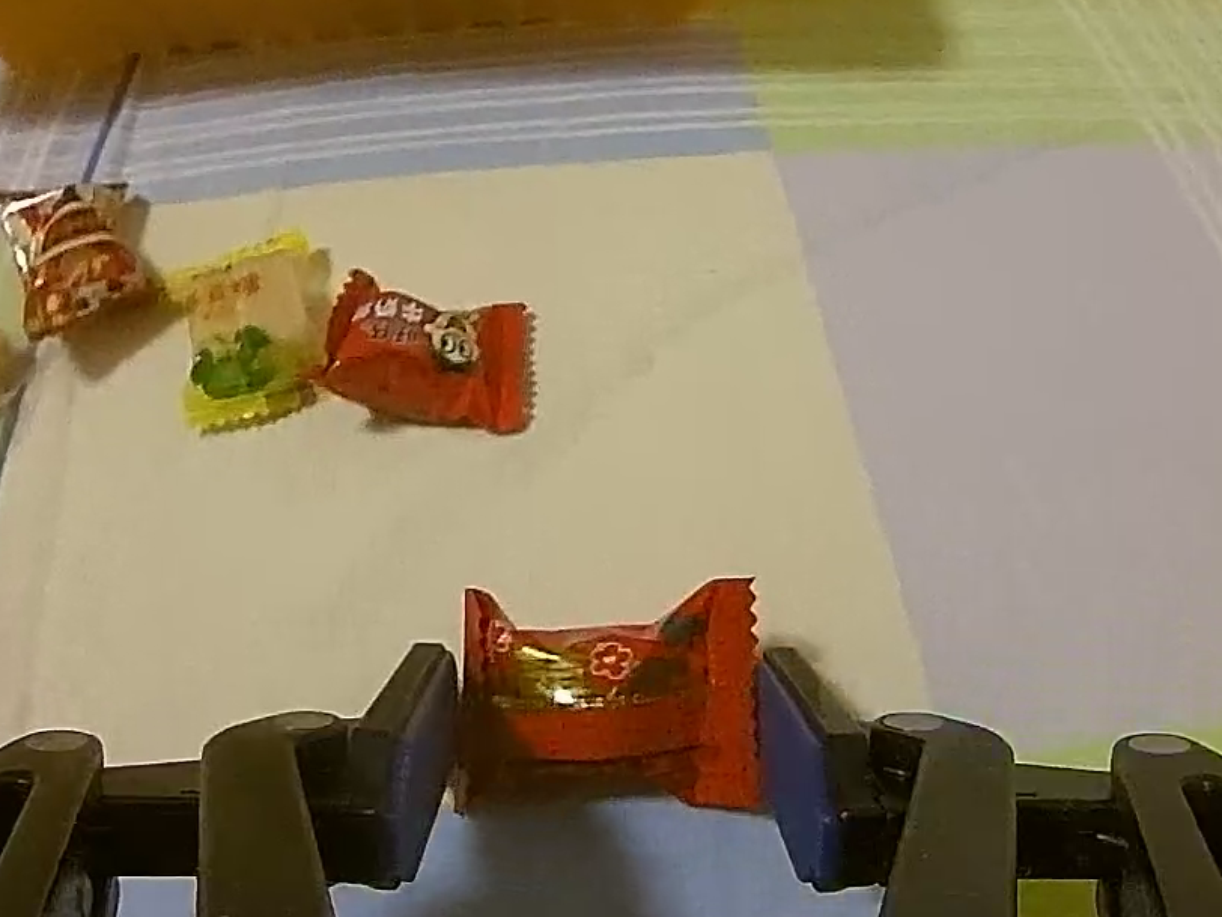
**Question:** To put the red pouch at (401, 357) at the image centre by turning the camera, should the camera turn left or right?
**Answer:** left

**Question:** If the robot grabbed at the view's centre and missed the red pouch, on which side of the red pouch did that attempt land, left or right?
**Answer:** right

